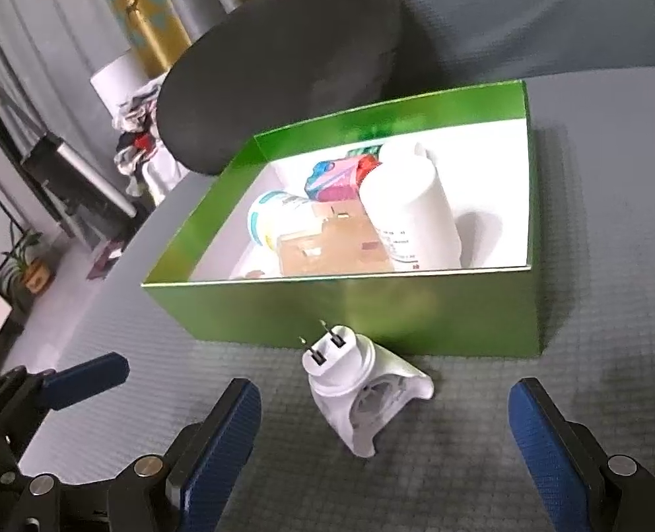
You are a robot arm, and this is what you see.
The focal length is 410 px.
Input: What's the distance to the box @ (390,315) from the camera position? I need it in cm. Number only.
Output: 18.9
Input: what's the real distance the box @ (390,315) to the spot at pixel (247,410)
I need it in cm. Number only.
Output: 10.3
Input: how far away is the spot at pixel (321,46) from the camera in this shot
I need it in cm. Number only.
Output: 38.7
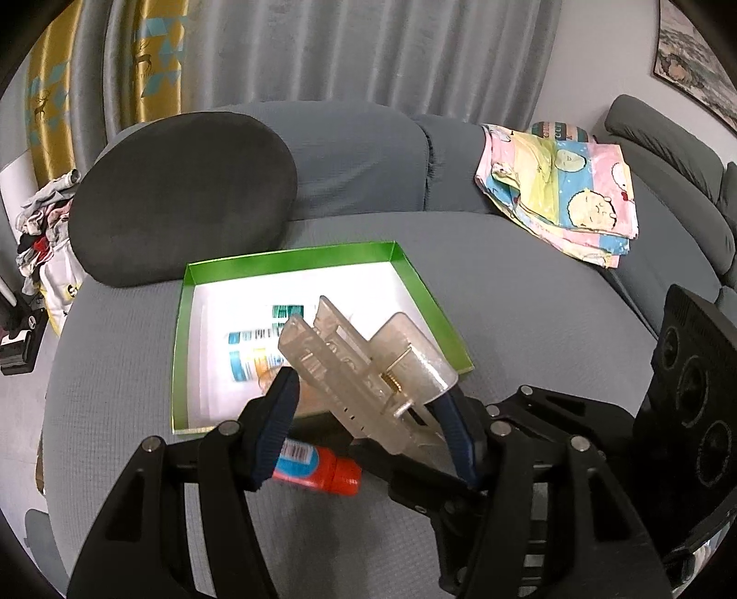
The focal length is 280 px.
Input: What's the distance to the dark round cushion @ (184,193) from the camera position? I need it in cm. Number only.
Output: 29.4
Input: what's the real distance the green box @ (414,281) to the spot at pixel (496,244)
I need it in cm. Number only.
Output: 33.5
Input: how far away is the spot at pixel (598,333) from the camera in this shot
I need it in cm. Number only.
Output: 41.7
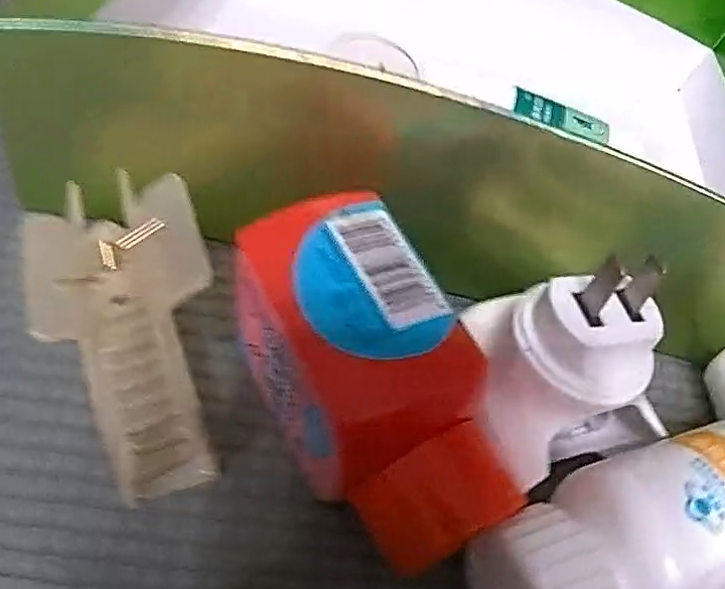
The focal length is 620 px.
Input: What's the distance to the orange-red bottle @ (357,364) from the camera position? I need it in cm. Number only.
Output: 11.2
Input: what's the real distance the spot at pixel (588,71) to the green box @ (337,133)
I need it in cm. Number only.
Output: 19.7
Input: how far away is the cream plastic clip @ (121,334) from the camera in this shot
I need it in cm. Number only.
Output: 12.1
